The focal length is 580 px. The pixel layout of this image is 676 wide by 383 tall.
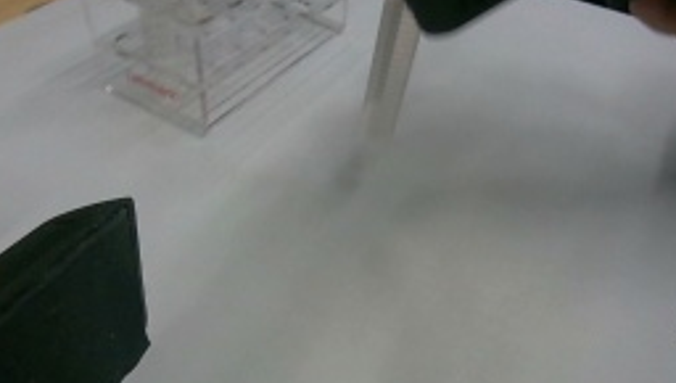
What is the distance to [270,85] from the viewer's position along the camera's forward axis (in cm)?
37.1

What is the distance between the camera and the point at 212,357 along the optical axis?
0.763ft

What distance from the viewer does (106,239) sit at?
0.079 m

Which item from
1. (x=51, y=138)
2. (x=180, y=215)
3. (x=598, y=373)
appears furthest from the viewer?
(x=51, y=138)

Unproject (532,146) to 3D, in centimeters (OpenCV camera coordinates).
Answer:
(11.9, -2.7, 34.6)

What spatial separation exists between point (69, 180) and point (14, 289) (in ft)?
0.838

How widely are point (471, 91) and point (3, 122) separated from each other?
11.13 inches

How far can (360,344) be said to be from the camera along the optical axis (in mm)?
241

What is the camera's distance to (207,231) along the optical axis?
0.281 meters

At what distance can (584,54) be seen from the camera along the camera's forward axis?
0.430m

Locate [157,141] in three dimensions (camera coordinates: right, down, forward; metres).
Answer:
(-0.101, -0.028, 0.325)

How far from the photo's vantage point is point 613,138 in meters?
0.358

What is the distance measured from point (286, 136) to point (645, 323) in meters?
0.211

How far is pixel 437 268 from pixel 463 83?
6.47 inches

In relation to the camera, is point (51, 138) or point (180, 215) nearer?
point (180, 215)

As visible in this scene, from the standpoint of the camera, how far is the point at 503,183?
32.0 centimetres

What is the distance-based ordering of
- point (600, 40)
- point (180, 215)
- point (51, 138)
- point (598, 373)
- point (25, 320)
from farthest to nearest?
point (600, 40) > point (51, 138) > point (180, 215) > point (598, 373) > point (25, 320)

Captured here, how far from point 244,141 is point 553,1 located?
32.0 cm

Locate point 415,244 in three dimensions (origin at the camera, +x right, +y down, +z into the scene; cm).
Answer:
(3.9, 2.6, 28.3)

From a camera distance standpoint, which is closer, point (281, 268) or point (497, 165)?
point (281, 268)

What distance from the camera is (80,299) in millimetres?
73

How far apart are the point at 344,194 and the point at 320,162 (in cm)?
2.8

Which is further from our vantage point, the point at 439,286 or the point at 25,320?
the point at 439,286
